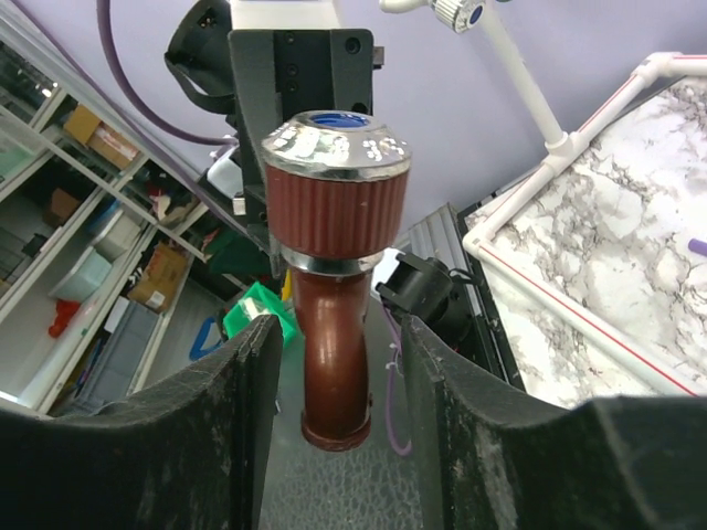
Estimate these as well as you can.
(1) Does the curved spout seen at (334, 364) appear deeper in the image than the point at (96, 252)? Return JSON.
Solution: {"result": false}
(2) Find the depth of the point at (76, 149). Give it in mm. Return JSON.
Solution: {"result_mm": 2458}
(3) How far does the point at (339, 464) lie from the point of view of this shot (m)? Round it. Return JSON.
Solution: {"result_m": 0.62}
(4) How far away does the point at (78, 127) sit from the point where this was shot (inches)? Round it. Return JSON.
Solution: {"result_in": 90}
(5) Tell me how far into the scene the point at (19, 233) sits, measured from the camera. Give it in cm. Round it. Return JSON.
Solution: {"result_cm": 231}
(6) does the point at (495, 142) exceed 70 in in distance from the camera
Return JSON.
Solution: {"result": false}
